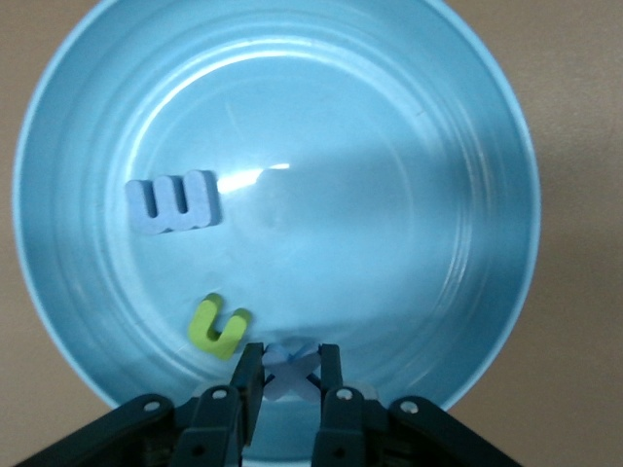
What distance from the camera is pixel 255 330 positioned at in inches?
6.72

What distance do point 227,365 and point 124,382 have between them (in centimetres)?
4.5

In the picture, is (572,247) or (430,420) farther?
(572,247)

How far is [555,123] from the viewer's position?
0.15 metres

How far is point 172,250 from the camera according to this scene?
0.17m

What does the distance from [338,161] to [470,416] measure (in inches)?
5.30

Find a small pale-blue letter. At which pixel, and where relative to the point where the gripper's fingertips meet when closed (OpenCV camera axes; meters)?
(291, 370), offset (0.001, -0.010, -0.016)

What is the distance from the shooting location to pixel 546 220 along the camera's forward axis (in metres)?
0.16

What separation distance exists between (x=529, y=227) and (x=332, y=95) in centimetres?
9.0

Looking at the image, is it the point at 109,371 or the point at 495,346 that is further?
the point at 109,371

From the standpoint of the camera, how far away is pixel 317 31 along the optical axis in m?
0.14

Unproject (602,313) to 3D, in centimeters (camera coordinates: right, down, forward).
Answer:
(12.8, 3.4, 16.6)

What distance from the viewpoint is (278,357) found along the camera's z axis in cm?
15.1

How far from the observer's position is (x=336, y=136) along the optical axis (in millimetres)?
156

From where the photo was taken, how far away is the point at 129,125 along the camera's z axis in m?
0.16

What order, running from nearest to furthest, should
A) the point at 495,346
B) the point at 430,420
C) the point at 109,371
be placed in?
1. the point at 430,420
2. the point at 495,346
3. the point at 109,371

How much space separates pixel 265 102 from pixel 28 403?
19.2cm

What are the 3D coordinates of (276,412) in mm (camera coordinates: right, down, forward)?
(-17, 78, 167)
